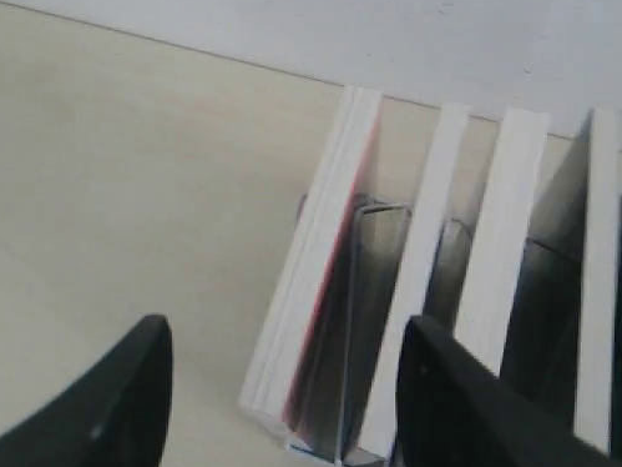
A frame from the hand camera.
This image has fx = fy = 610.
(1) In the actual world, the point at x=608, y=296 is how far from the point at x=337, y=162? Use centimetres. Just the number.
Solution: 11.1
(2) which of the point at x=171, y=65 and the point at x=608, y=296 does the camera see from farther away
Solution: point at x=171, y=65
(3) Please estimate how far the point at x=77, y=84 lies from the point at x=171, y=65. Use centimetres. Just the number.
Solution: 8.9
